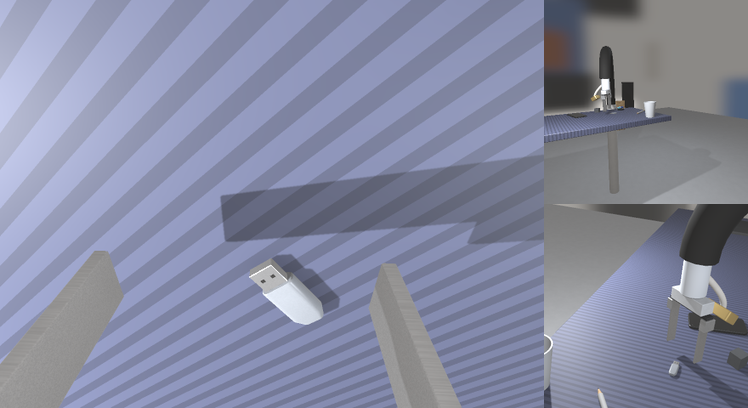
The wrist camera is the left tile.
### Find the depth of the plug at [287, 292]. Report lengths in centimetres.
13.0 cm

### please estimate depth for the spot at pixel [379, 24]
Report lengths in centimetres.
8.2 cm

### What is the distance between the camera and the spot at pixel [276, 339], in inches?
6.3 in

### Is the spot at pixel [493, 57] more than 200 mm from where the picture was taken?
Nope

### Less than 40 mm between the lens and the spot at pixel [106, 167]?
Nope

